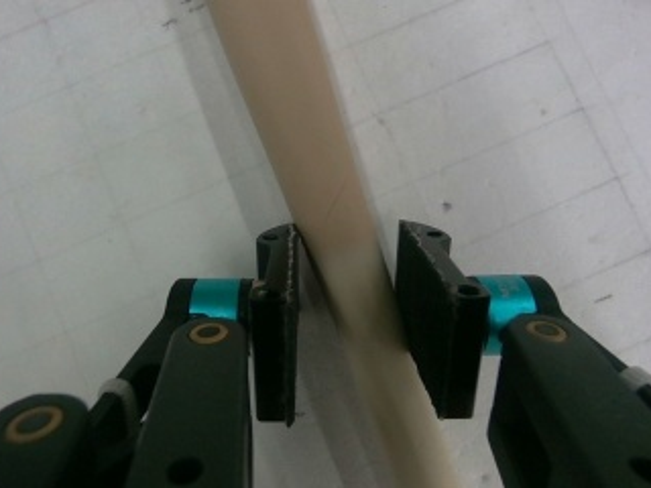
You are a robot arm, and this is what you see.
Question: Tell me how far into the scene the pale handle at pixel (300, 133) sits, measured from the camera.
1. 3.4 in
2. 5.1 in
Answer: 1.

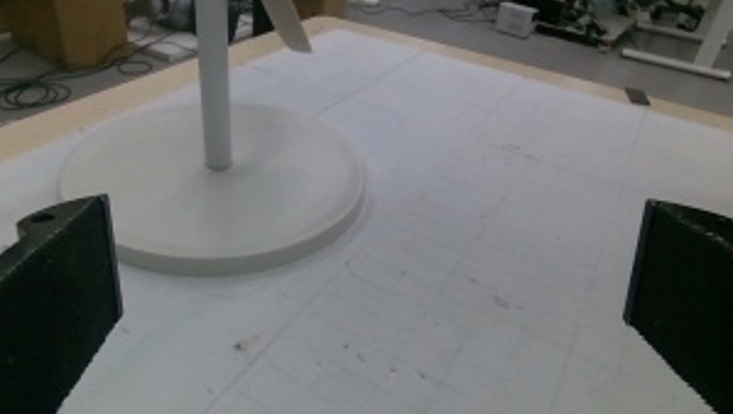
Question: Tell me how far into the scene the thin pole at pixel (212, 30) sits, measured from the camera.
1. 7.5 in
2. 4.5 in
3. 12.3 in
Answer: 3.

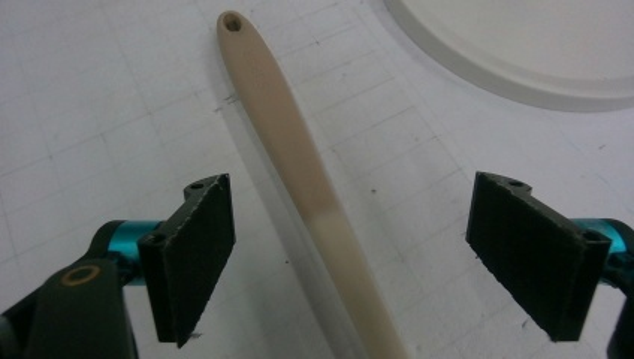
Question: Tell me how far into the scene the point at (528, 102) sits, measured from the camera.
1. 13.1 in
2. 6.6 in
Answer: 2.

